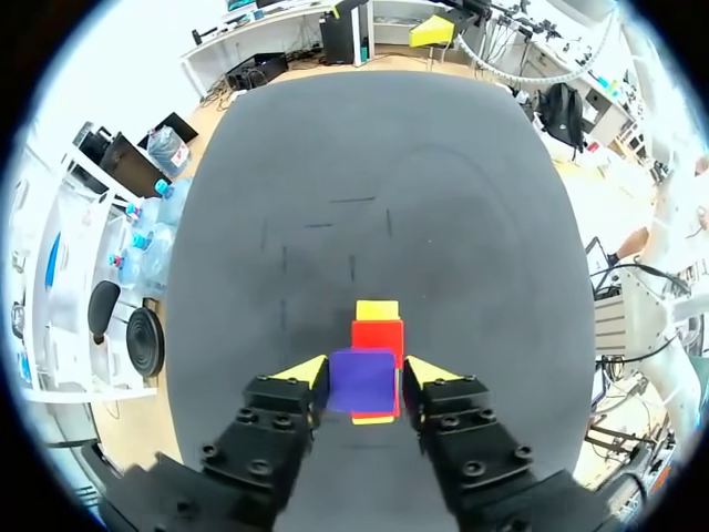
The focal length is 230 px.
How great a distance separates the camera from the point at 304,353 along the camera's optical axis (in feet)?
0.806

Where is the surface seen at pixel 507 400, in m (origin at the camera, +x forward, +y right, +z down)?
(0.217, 0.178, 0.161)

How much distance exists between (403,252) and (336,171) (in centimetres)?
15.1

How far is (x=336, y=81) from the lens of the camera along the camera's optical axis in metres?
0.379

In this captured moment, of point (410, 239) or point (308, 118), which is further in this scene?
point (308, 118)

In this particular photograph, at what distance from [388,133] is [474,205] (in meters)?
0.176

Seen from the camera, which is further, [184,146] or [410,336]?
[184,146]

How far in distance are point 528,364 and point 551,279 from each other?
0.402ft

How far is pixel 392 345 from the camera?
0.438 feet

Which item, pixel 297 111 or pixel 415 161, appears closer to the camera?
pixel 415 161

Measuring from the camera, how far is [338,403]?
0.328 ft

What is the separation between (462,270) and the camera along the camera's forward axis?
0.862ft

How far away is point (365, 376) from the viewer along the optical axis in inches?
3.84

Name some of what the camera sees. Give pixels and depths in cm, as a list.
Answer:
- purple cube (363, 380): 9.7 cm
- red cubes (378, 331): 13.6 cm

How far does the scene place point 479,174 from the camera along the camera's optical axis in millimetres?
299

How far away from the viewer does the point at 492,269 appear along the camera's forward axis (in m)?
0.262

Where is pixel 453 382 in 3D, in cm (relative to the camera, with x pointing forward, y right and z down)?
(8.2, 3.6, 4.5)

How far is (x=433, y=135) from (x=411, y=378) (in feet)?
1.189
